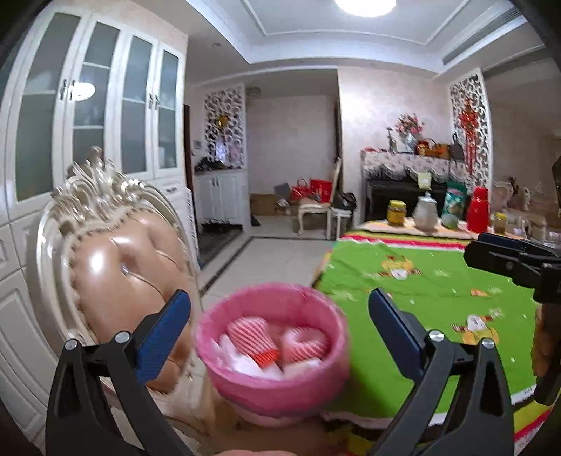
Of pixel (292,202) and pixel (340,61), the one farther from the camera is pixel (292,202).
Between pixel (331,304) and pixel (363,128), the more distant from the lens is pixel (363,128).
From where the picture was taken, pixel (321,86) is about 3.13 metres away.
